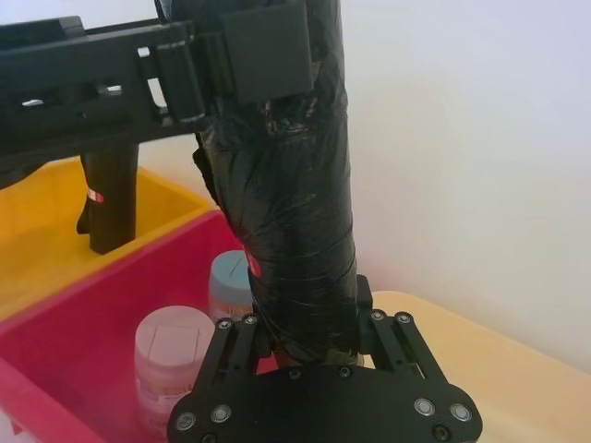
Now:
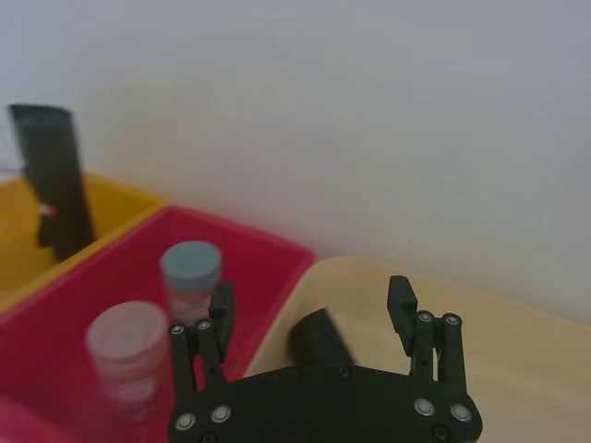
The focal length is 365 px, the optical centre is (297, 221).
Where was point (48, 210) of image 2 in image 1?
[95, 198]
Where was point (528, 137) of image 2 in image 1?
out of view
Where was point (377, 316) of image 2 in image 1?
hidden
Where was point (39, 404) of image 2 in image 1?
[64, 401]
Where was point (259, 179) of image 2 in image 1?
hidden
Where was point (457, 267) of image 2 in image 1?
[513, 315]
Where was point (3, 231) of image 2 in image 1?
[45, 213]
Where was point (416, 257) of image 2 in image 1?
[468, 299]
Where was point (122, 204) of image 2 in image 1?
[167, 202]
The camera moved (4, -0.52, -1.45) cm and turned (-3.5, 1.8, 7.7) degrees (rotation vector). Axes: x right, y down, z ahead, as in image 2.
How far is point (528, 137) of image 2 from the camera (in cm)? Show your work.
Match in image 1: out of view, so can't triangulate
Depth by eye ≈ 27.4 cm
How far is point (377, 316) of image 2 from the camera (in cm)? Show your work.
Match in image 1: hidden, so can't triangulate
Depth by eye ≈ 36.2 cm
